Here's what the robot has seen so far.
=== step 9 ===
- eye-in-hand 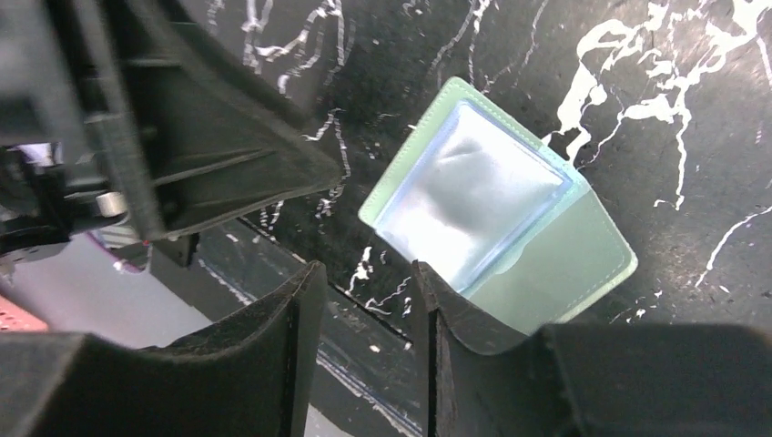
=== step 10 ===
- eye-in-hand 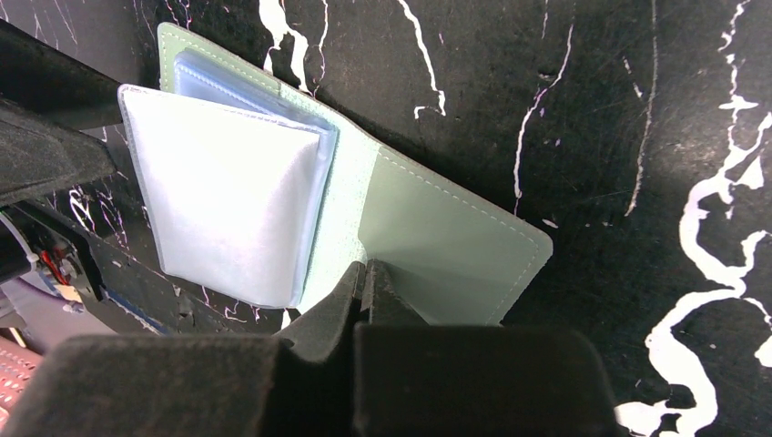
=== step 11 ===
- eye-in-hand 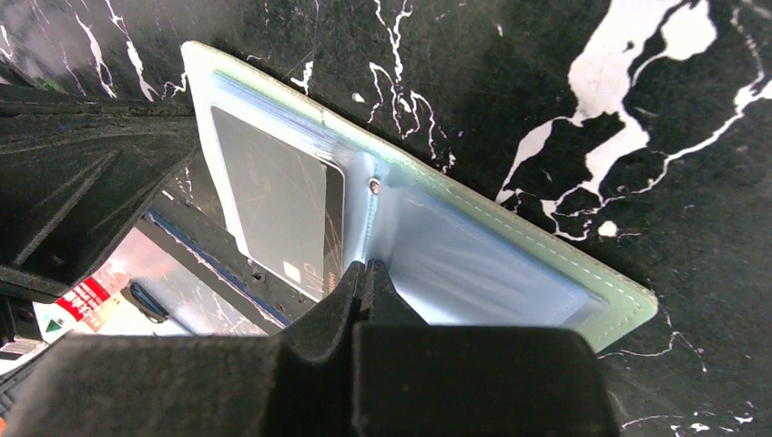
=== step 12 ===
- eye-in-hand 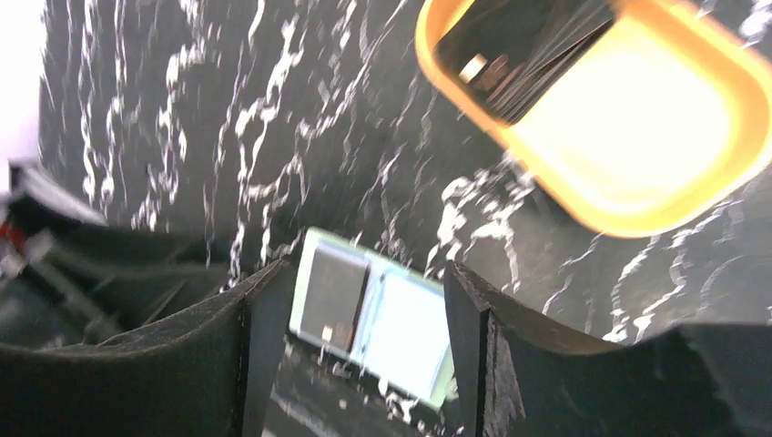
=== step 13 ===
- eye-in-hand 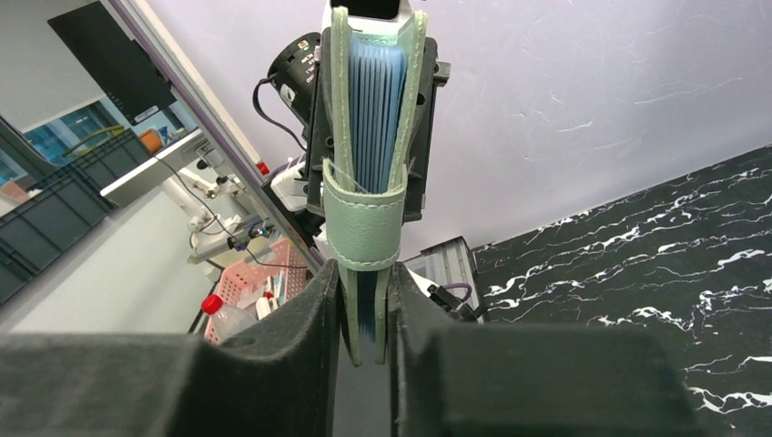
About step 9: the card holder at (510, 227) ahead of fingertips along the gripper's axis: 51 mm
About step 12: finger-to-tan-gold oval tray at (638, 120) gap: 193 mm
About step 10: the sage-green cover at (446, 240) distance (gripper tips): 37 mm
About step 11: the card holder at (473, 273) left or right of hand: right
